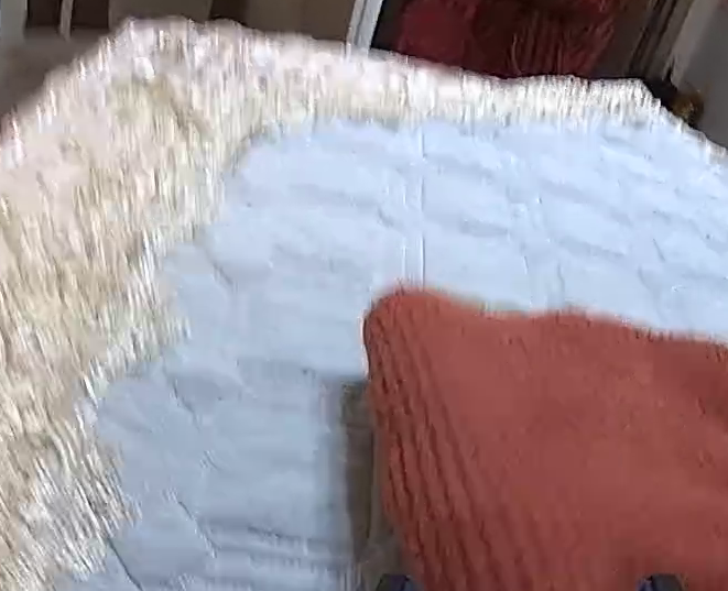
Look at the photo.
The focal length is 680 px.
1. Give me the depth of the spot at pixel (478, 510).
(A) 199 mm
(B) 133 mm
(B)
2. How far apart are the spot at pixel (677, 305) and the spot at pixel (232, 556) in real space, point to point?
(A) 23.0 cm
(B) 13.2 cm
(A)
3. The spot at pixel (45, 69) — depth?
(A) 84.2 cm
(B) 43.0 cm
(B)
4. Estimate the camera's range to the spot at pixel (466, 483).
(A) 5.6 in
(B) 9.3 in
(A)
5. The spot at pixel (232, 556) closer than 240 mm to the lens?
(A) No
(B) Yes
(B)
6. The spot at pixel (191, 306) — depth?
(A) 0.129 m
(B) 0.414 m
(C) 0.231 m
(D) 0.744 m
(C)
